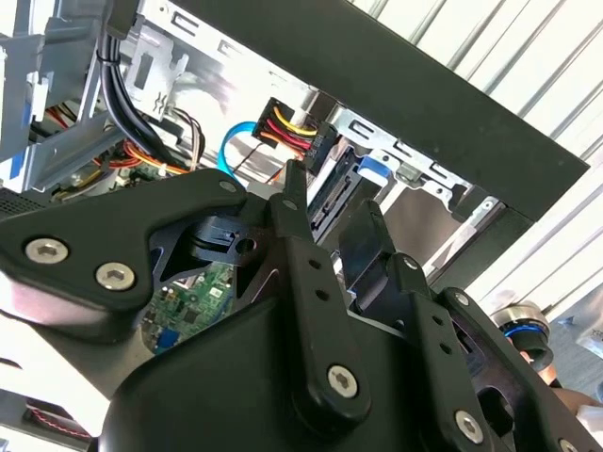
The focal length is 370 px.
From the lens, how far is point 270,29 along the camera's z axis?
15.6cm

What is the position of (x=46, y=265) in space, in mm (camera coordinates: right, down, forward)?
(-44, 7, 65)

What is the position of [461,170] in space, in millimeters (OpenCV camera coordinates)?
(78, -26, 181)

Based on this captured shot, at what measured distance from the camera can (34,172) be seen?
0.722 ft

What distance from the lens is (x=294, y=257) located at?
3.52 inches

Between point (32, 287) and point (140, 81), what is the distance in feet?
0.851

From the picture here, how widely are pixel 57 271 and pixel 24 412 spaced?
0.389 metres

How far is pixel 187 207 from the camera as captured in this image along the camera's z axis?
0.314ft

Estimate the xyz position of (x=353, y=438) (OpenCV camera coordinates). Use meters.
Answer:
(0.009, 0.036, 0.063)

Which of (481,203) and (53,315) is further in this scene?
(481,203)

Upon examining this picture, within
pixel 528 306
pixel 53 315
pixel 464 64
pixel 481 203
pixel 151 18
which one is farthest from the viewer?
pixel 528 306

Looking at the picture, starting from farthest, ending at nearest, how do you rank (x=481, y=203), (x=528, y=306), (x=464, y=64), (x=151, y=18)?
(x=528, y=306)
(x=464, y=64)
(x=481, y=203)
(x=151, y=18)

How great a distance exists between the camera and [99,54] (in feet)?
0.648

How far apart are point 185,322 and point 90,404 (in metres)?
0.432

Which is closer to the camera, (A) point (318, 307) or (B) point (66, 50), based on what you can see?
(A) point (318, 307)

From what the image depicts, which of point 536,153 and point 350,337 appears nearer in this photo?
point 350,337

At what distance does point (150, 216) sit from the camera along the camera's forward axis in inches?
3.42

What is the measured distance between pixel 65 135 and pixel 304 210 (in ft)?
0.634

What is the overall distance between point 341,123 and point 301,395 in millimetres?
140

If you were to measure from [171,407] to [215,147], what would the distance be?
33.4 centimetres

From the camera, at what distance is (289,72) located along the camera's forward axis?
165mm

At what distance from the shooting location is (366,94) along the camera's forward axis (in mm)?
166

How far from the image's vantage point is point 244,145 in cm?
36.4
